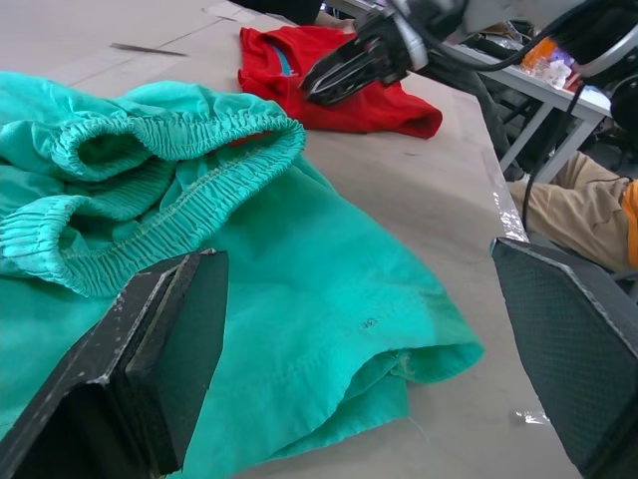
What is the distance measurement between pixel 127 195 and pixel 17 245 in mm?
49

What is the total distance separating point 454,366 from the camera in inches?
6.56

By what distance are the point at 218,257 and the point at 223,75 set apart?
314mm

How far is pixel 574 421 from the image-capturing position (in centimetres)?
6.7

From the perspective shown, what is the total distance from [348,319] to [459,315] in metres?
0.047

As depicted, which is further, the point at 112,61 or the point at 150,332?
the point at 112,61

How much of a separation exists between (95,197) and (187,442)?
0.414 ft

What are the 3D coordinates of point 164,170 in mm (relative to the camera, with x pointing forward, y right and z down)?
(179, -71, -31)

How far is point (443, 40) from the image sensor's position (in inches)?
11.93

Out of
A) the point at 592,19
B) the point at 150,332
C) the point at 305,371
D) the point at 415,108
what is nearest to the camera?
the point at 150,332

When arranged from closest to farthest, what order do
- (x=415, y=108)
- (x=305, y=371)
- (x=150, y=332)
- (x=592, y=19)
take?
(x=150, y=332)
(x=305, y=371)
(x=592, y=19)
(x=415, y=108)

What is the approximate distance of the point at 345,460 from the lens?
140mm

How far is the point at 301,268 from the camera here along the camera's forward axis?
0.185 meters

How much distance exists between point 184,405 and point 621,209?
4.345 ft

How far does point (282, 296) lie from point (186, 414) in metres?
0.108

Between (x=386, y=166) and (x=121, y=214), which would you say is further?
(x=386, y=166)

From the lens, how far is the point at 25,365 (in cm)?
11.8

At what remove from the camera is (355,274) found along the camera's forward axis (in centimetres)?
17.6

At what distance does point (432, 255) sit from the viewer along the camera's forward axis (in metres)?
0.256

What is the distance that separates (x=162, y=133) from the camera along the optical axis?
17.2 centimetres

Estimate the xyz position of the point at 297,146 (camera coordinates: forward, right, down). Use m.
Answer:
(0.174, -0.010, -0.041)

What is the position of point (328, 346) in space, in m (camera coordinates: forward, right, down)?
(0.155, 0.003, 0.042)

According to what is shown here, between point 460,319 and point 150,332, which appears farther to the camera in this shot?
point 460,319
